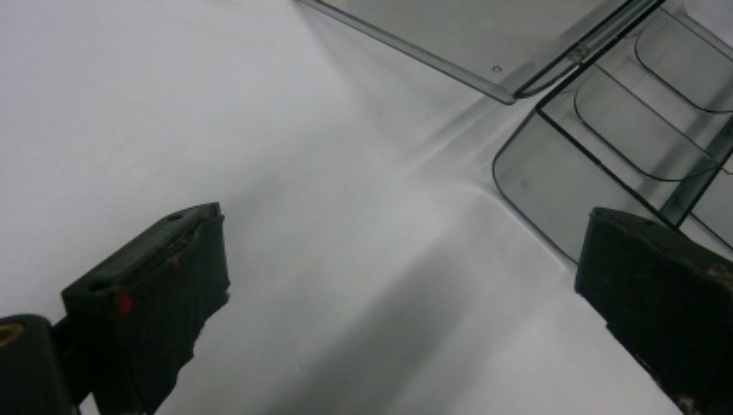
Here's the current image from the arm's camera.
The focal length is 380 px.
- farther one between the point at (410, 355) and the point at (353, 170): the point at (353, 170)
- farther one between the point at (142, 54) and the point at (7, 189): the point at (142, 54)
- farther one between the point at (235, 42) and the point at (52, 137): the point at (235, 42)
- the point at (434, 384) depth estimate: 122mm
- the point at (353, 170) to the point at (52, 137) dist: 112mm
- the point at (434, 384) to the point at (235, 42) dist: 159mm
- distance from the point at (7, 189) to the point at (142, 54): 71mm
